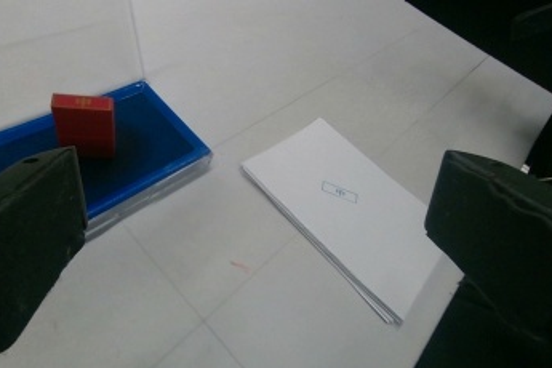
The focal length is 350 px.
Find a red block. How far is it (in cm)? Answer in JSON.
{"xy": [84, 122], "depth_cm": 20.0}
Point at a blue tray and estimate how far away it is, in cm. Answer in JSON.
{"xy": [168, 148], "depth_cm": 24.3}
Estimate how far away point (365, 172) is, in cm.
29.6
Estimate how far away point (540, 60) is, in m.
0.50
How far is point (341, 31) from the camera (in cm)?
42.8
